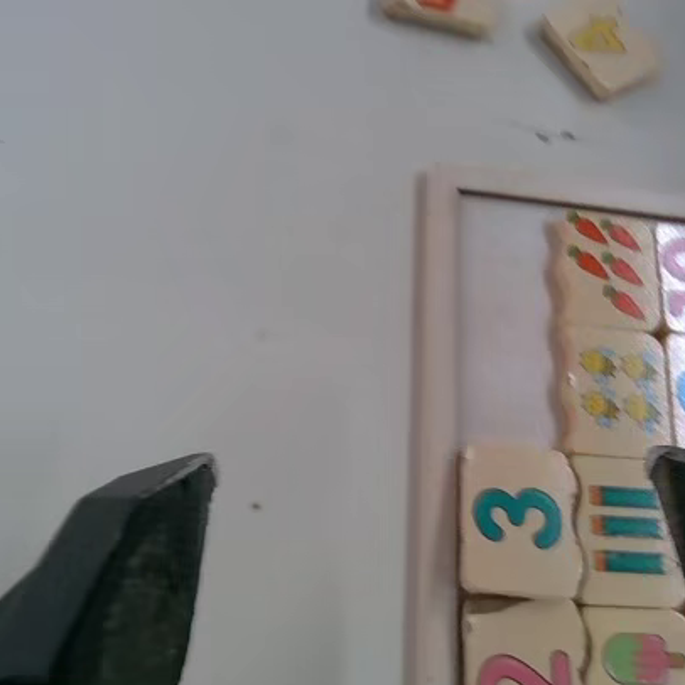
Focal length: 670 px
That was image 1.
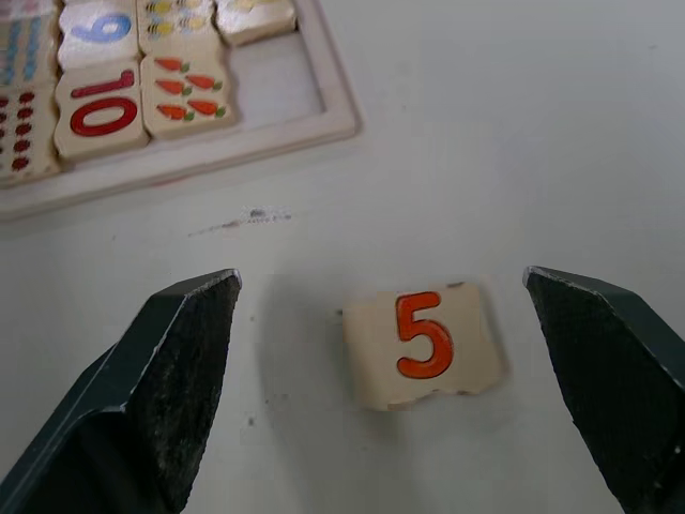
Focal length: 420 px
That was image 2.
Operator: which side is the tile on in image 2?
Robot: left
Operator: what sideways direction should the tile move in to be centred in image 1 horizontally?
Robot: left
